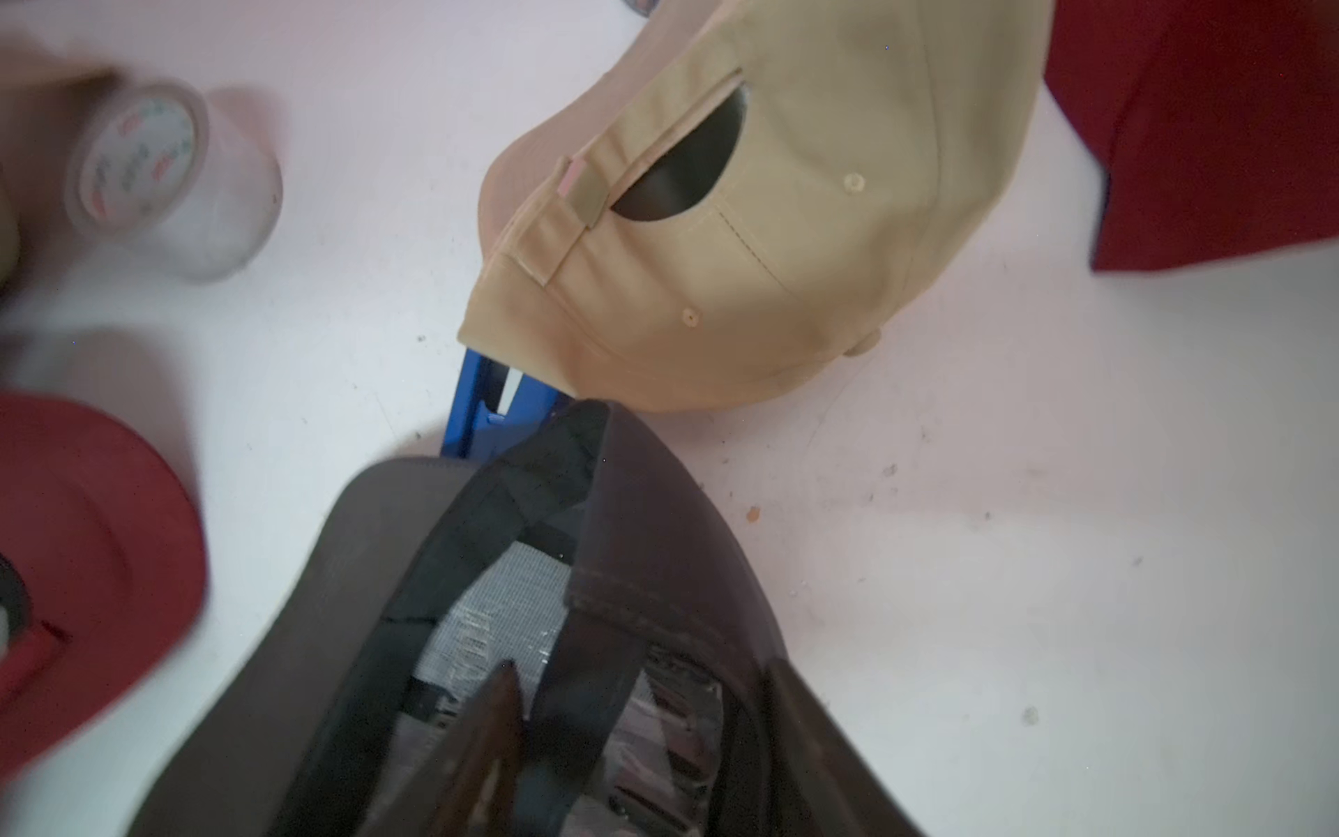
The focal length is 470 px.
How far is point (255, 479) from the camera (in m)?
0.268
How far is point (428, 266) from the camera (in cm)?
27.8
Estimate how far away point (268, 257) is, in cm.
30.1
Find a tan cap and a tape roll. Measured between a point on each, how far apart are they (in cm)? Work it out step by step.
Tan cap: at (694, 309), depth ~ 22.3 cm
Tape roll: at (183, 204), depth ~ 26.2 cm
Offset across the image ~ 28.9 cm
Depth offset = 26.2 - 22.3 = 3.9 cm
Straight-line distance = sqrt(offset across the image**2 + depth offset**2) = sqrt(28.9**2 + 3.9**2) = 29.2 cm
